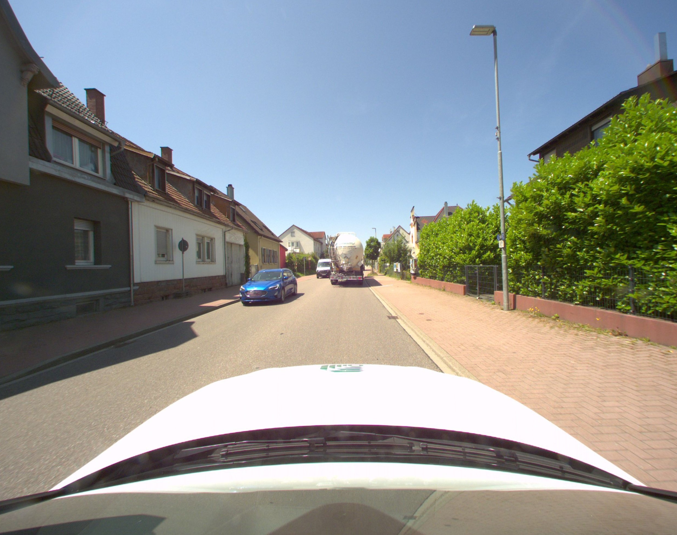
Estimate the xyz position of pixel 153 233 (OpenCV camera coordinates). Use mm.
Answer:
(-8331, -1509, 11880)

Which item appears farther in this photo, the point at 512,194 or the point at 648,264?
the point at 512,194

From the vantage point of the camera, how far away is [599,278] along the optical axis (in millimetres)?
5276

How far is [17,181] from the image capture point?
6.66 metres

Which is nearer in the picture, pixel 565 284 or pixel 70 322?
pixel 565 284

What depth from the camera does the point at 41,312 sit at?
7387 millimetres

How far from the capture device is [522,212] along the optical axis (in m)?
6.61

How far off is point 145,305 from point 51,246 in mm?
3976

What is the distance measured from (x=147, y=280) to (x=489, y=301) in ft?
44.8

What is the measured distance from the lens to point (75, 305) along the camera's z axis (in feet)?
27.4

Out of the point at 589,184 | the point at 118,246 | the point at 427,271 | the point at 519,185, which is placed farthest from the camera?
the point at 427,271

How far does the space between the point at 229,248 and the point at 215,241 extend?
115 inches

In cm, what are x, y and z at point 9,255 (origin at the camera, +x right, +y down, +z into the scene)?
(-830, -31, 666)

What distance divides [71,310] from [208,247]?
946cm

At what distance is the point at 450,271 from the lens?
12984mm

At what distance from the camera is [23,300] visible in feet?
22.7

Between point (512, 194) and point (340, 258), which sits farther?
point (340, 258)

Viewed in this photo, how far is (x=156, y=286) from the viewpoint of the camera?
470 inches

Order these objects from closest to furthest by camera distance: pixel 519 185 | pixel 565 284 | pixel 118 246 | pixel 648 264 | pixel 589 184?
pixel 648 264
pixel 589 184
pixel 565 284
pixel 519 185
pixel 118 246

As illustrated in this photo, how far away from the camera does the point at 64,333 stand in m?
6.47

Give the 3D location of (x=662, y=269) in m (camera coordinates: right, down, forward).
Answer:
(5.29, 0.03, 4.31)

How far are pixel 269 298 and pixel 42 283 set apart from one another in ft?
21.6

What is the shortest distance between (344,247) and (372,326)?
11.8m
